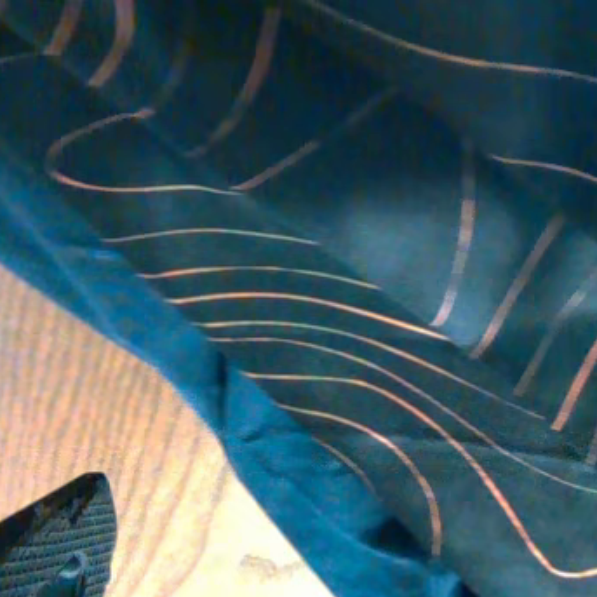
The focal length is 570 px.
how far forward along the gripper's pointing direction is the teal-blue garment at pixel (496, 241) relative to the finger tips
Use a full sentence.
The approach-axis offset between the TCP and the teal-blue garment is 0.9 inches.
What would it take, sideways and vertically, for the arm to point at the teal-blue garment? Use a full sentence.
The in-plane displacement between the gripper axis and the teal-blue garment amounts to 0.9 inches right and 1.6 inches up.
